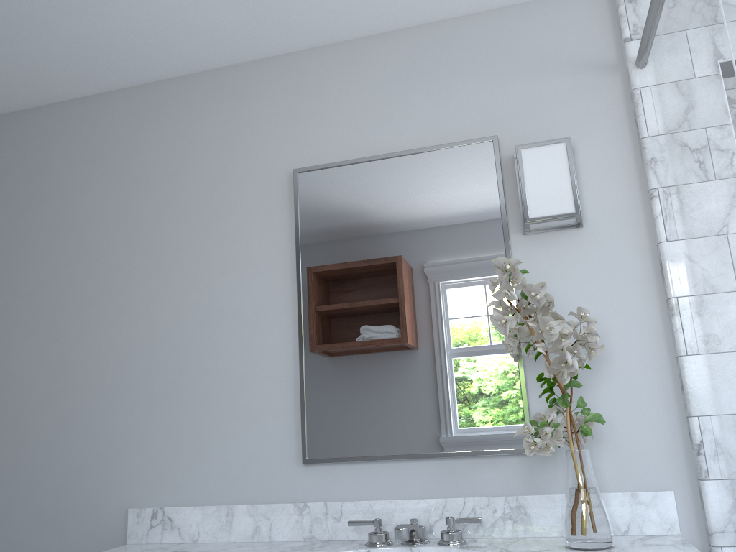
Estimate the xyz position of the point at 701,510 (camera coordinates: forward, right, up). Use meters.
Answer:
(1.68, 0.88, -0.62)

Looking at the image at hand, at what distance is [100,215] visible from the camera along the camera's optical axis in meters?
2.40

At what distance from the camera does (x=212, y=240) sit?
225 cm

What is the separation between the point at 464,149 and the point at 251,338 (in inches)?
36.7

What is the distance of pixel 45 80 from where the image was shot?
2.42 metres

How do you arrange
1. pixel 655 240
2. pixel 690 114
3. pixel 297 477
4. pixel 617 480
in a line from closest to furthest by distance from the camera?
pixel 617 480 < pixel 655 240 < pixel 297 477 < pixel 690 114

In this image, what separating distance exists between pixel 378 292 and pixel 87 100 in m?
1.47

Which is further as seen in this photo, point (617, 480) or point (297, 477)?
point (297, 477)

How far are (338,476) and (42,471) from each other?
1082 millimetres

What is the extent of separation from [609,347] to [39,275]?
6.67 feet

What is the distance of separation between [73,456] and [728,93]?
13.1 feet

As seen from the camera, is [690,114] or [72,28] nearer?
[72,28]

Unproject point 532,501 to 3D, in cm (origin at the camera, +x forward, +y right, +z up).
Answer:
(177, 46, -63)

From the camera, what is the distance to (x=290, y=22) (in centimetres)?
217

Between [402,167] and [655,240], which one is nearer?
[655,240]

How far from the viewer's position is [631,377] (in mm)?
1795

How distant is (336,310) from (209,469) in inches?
26.0

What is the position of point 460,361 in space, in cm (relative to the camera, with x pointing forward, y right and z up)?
(190, 28, -26)

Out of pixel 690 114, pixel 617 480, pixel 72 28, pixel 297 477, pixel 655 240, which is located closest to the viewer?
pixel 617 480

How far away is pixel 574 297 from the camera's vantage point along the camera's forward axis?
188cm

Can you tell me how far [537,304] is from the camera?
5.11 ft

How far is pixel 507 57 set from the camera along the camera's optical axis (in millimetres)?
2104

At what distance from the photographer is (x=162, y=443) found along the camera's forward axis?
6.98 ft
